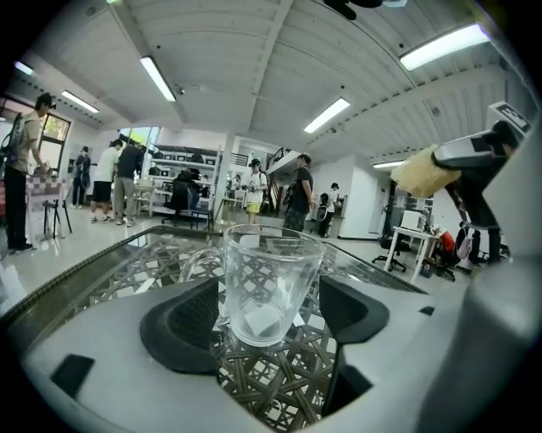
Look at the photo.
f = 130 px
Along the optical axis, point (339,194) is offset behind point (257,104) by 1.6 m.
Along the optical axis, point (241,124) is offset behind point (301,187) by 1.4 m.
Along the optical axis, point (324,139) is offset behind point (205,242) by 2.6 m.
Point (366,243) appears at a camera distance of 3.5 m.
